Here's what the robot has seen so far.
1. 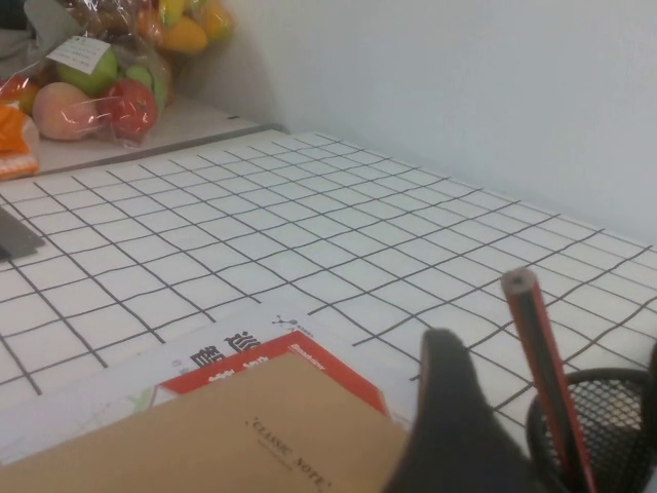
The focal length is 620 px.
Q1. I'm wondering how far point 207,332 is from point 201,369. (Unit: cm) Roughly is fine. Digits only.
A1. 6

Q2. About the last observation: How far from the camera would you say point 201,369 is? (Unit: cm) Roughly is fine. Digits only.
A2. 35

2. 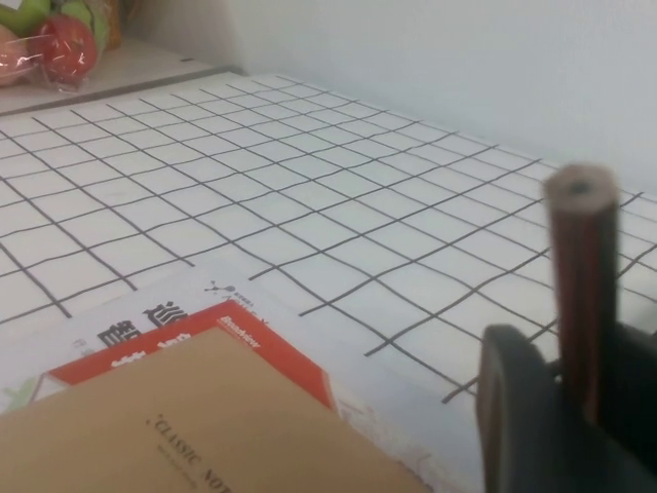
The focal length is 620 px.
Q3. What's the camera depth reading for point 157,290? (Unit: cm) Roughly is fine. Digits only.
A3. 35

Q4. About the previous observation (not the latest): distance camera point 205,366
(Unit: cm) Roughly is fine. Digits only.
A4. 35

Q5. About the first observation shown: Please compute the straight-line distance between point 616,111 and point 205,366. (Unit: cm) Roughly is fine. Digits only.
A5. 47

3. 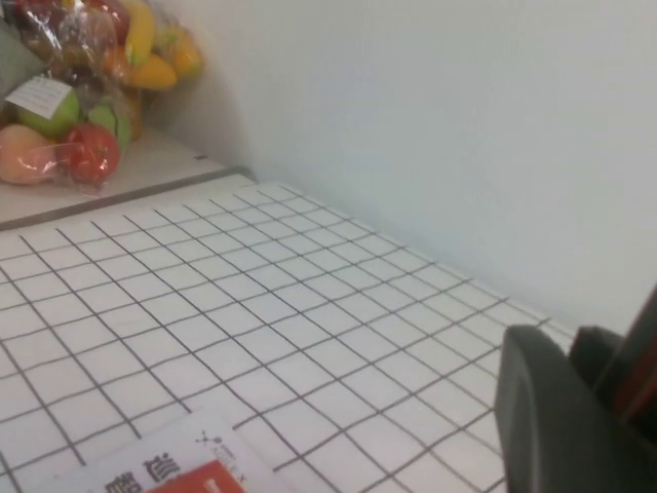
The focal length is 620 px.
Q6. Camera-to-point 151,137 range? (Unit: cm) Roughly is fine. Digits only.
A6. 109

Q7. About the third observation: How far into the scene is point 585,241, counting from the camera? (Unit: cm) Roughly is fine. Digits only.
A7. 59

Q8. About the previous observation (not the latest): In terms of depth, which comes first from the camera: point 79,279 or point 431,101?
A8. point 79,279

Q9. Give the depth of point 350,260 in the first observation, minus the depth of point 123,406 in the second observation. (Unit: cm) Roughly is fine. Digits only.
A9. 29

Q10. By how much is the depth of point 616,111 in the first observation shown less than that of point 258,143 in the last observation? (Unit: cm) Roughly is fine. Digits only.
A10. 34

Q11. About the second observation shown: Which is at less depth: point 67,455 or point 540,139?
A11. point 67,455

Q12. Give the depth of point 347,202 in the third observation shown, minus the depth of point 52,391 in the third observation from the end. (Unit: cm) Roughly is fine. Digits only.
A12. 49

